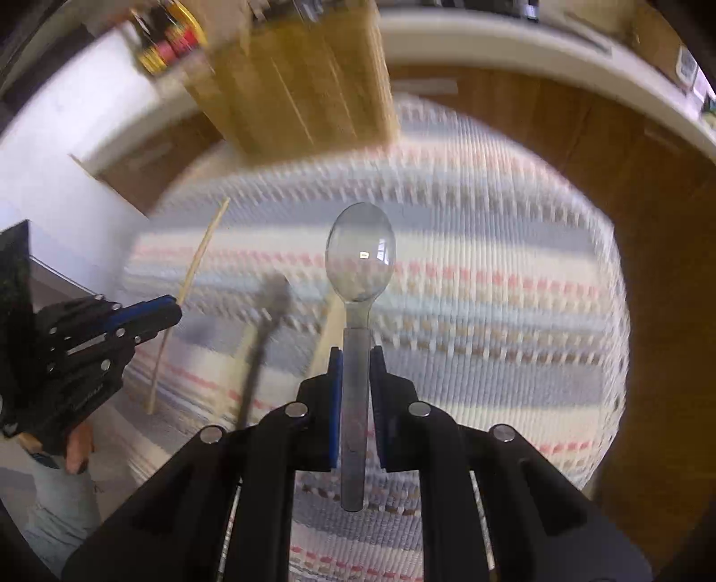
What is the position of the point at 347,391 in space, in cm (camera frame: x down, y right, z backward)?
(4.6, -0.4, -12.1)

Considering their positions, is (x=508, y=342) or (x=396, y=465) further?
(x=508, y=342)

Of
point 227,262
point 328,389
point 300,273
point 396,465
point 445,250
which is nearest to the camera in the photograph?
point 396,465

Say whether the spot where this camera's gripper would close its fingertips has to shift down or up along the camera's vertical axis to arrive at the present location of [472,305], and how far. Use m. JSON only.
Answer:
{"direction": "up", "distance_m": 0.025}

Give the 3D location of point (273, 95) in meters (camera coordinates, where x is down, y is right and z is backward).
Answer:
(-0.193, -0.083, -0.211)

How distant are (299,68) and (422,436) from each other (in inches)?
10.82

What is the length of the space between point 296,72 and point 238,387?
0.295m

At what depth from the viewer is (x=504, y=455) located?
0.056 metres

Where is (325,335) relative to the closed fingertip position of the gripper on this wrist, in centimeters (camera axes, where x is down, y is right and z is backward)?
(0.0, -2.7, -9.4)

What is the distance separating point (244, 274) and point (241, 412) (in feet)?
0.443

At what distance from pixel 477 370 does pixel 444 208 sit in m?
0.144

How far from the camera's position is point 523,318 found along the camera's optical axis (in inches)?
7.59

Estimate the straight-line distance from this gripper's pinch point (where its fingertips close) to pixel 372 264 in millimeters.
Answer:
50

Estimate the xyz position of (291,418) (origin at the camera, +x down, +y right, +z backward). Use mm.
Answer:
(38, -19, -74)

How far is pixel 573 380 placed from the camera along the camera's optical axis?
166 mm

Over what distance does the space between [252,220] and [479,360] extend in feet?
0.867

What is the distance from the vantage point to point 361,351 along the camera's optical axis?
0.412 feet

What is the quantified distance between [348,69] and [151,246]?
35.3 centimetres

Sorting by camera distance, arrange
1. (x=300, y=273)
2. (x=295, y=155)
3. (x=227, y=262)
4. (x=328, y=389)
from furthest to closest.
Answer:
(x=295, y=155)
(x=227, y=262)
(x=300, y=273)
(x=328, y=389)

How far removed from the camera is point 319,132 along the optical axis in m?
0.263

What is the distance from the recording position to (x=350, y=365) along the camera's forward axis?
125 mm

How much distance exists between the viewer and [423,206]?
242mm

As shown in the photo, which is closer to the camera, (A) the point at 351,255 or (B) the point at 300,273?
(A) the point at 351,255

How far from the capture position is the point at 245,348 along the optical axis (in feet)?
0.772

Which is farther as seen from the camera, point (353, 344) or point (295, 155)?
point (295, 155)

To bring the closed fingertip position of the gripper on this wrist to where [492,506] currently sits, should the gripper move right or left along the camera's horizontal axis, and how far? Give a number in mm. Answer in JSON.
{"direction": "right", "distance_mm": 34}

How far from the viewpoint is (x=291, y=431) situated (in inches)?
2.71
